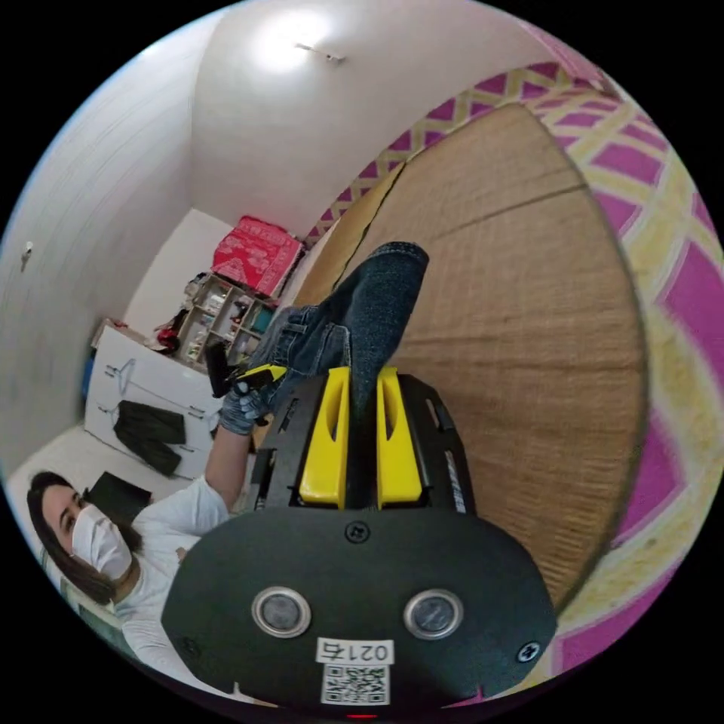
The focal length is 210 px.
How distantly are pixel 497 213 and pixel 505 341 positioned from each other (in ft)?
1.046

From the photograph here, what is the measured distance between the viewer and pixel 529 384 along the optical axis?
21.0 cm

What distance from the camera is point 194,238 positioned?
2.231 metres

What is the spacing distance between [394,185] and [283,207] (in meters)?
1.796

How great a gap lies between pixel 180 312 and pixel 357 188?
8.797ft

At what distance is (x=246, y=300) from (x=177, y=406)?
1.668 metres

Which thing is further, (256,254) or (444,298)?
(256,254)

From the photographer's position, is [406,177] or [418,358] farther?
[406,177]

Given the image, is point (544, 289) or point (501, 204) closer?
point (544, 289)

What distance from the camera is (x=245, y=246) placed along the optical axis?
2.296m

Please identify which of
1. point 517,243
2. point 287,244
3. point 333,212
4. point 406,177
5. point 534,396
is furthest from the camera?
point 287,244

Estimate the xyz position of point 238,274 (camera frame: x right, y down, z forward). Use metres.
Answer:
(-1.607, -1.201, 2.323)

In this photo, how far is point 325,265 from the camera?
1.320 metres

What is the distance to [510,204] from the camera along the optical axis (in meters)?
0.308

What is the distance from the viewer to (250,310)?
8.833 ft

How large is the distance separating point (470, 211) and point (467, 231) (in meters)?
0.083

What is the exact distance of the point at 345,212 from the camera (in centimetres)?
184.5

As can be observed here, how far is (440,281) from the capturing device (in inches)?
16.02

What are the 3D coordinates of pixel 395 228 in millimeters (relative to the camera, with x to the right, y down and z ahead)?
(123, -527, 704)

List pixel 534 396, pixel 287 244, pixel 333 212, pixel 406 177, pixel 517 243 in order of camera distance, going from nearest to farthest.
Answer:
pixel 534 396 < pixel 517 243 < pixel 406 177 < pixel 333 212 < pixel 287 244

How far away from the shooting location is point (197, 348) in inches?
93.82

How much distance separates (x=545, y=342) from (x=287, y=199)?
277.8 centimetres

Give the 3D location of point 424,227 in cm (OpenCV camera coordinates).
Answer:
(18.5, -42.5, 54.8)
